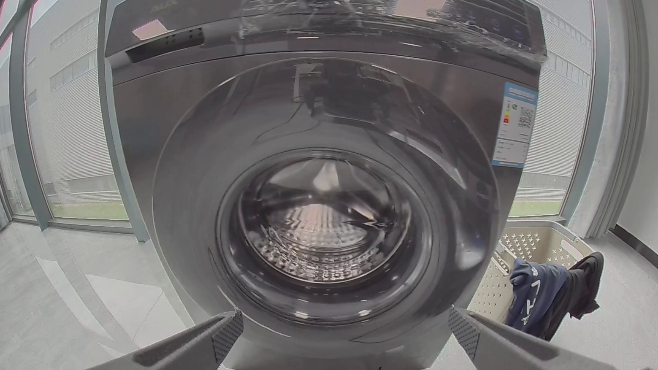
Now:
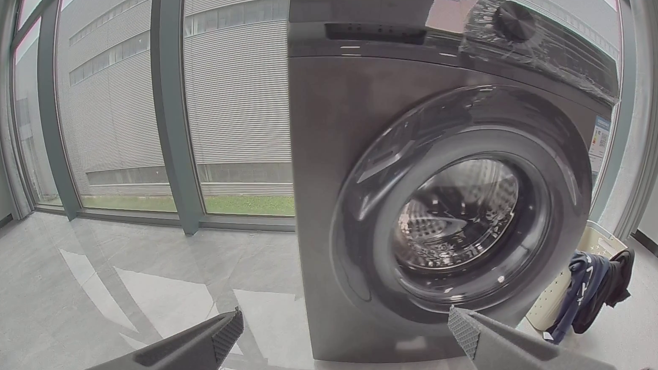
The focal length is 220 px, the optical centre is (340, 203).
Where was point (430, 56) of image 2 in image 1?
[211, 53]
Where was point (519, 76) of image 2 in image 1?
[334, 43]
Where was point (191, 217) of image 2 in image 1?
[142, 225]
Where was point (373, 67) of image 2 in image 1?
[164, 80]
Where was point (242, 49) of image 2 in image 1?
hidden
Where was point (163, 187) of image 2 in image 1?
[119, 197]
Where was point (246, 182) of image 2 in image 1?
hidden
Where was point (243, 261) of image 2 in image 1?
hidden
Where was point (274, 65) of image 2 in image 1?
hidden
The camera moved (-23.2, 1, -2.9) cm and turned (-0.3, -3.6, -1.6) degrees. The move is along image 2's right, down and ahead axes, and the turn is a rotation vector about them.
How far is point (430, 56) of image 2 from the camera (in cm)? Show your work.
Match in image 1: (211, 53)
Lens distortion: too large to triangulate
Estimated depth ≈ 22.4 cm
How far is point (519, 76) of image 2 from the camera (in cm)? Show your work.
Match in image 1: (334, 43)
Lens distortion: too large to triangulate
Estimated depth ≈ 21.9 cm
